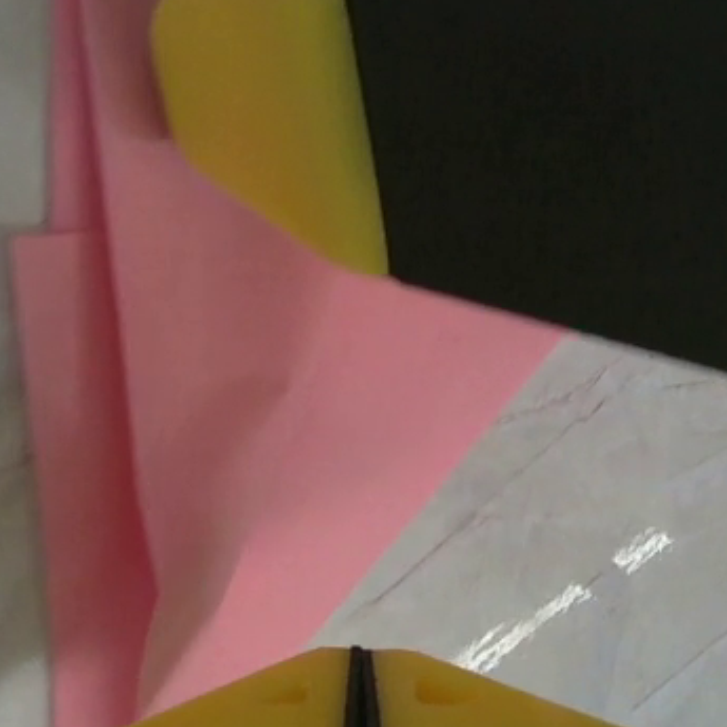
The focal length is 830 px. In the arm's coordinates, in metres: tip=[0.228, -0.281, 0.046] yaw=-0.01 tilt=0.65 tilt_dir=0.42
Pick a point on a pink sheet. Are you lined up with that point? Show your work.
Pink sheet: at (251, 407)
Spot straight below the gripper: (241, 595)
Gap right in the image ≈ 0.003 m
Gap up in the image ≈ 0.027 m
Image right, in the arm's axes = (cos(yaw), sin(yaw)) = (cos(-0.01), sin(-0.01)) = (1.000, -0.010)
Image up, in the arm's axes = (-sin(yaw), cos(yaw)) = (0.010, 1.000)
Move = gap right × image right + gap up × image up = 0.003 × (1.000, -0.010) + 0.027 × (0.010, 1.000) = (0.003, 0.027) m
Target = tip + move = (0.228, -0.281) + (0.003, 0.027) = (0.231, -0.254) m
Length of the move = √(0.003² + 0.027²) = 0.027 m
Lined up (within 0.02 m)? 0.027 ≥ 0.02, so no
